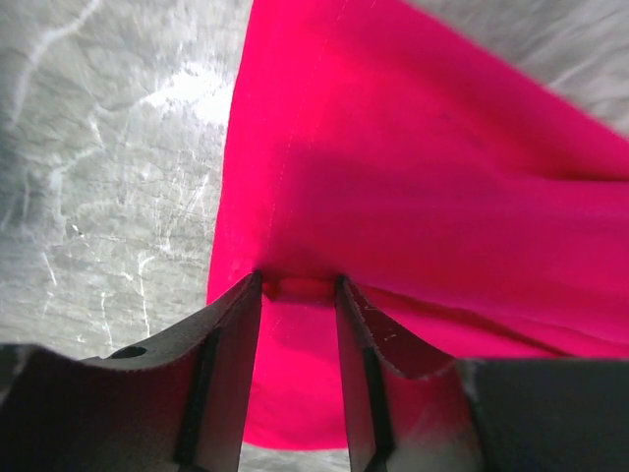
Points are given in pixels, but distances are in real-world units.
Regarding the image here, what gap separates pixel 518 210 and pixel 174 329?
11.2 cm

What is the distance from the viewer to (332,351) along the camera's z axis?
7.05 inches

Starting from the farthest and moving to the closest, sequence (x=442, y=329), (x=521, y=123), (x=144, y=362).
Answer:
1. (x=442, y=329)
2. (x=521, y=123)
3. (x=144, y=362)

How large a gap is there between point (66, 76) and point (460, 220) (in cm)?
14.3

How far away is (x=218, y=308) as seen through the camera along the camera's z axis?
0.348 feet

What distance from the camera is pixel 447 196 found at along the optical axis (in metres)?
0.129

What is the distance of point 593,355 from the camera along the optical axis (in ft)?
0.500

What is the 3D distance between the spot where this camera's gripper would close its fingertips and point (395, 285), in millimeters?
38

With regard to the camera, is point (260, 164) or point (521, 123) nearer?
point (521, 123)

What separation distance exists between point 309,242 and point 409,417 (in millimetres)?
101

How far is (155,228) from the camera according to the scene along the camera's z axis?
6.30 inches

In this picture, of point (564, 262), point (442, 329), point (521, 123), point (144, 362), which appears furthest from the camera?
point (442, 329)

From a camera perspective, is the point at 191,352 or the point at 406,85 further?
the point at 406,85

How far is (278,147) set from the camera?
0.131 m

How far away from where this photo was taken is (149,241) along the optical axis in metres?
0.164

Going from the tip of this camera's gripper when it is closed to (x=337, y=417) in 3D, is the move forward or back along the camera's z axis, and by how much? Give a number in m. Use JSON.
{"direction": "forward", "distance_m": 0.048}

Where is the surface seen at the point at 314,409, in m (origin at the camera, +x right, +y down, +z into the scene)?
(0.000, 0.088, 0.196)

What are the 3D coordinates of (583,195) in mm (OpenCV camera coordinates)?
(85, -14, 120)

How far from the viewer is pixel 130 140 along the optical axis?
139 mm

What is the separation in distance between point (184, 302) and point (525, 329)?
0.149 m

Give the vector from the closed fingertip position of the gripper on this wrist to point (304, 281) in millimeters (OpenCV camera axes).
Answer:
(2, 0, 9)

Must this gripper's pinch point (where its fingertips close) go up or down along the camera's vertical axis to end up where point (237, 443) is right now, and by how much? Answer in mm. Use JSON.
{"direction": "down", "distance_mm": 40}

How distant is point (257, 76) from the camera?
0.119 m

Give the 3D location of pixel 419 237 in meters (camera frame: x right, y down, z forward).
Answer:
(0.038, 0.000, 0.138)

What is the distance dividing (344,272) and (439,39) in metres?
0.086

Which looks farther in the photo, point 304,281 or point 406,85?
point 304,281
